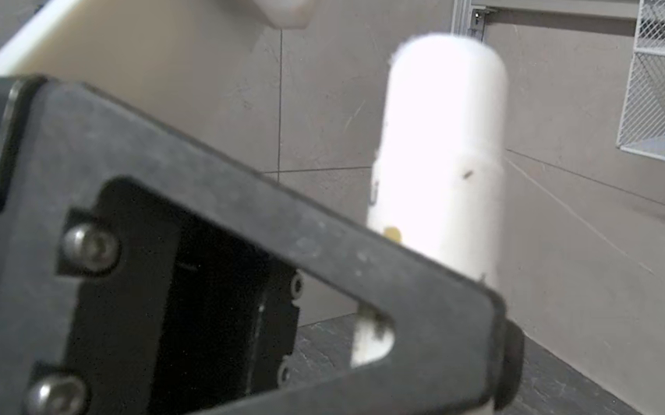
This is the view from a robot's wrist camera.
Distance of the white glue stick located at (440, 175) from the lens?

Approx. 8.7 centimeters.

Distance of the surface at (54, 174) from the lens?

Approx. 8.9 centimeters.

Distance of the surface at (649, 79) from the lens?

Approx. 46.9 centimeters.

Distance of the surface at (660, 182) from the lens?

Approx. 54.5 centimeters.

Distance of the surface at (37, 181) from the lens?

Approx. 8.9 centimeters.

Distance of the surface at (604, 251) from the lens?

Approx. 61.1 centimeters.

